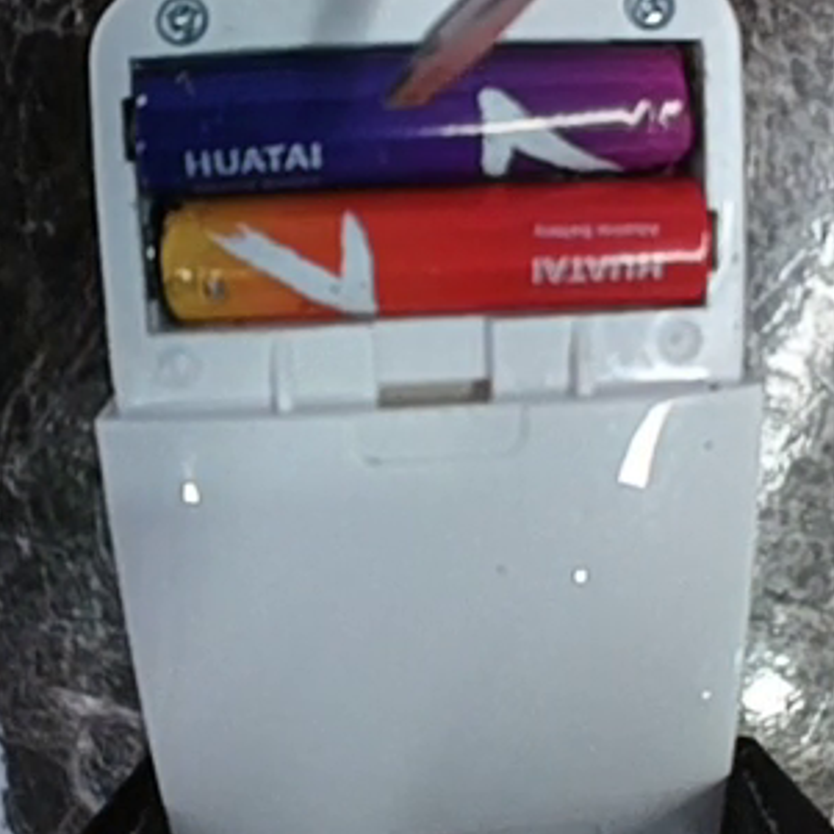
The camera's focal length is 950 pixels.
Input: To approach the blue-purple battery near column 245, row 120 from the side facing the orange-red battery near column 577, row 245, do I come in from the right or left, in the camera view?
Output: right
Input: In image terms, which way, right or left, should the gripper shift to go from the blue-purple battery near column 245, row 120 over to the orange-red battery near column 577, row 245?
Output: right
